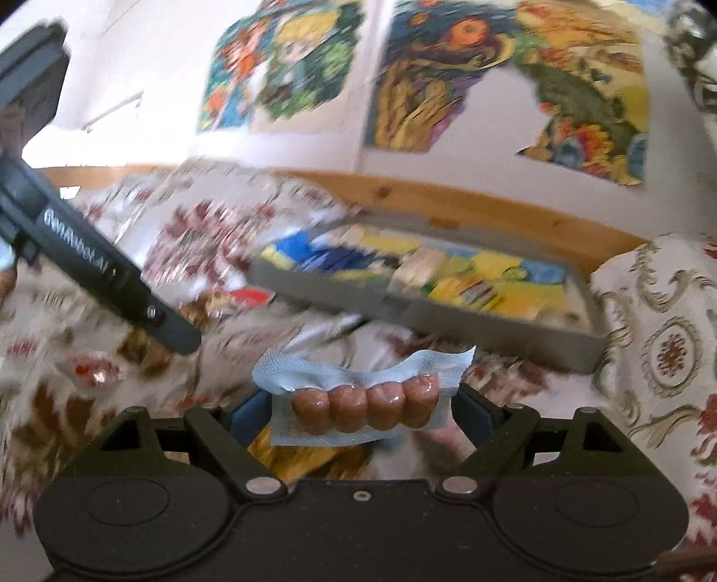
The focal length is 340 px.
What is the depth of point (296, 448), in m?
0.192
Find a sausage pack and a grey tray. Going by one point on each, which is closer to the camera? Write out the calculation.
Sausage pack: pixel (322, 405), depth ~ 11.4 cm
Grey tray: pixel (573, 350), depth ~ 22.9 cm
Compare the depths: 11.4 < 22.9
Closer: sausage pack
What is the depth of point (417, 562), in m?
0.037
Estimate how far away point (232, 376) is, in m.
0.236
